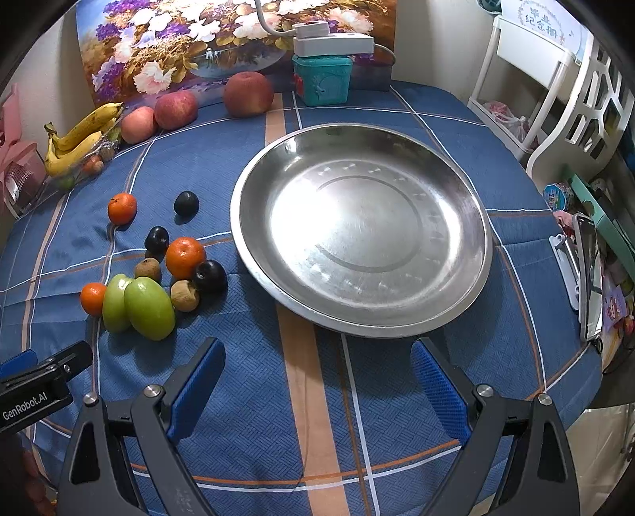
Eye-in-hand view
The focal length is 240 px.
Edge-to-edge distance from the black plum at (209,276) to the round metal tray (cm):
1.8
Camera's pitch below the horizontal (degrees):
62
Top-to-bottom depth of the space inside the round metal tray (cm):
3.1
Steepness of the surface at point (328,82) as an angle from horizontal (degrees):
89
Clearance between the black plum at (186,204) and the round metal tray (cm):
5.3
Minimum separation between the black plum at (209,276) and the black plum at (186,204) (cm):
7.8
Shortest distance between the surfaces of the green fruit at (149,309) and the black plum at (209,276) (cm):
2.3
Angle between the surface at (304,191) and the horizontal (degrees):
3
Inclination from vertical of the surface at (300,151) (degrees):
37
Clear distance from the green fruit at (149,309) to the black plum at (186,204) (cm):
8.7
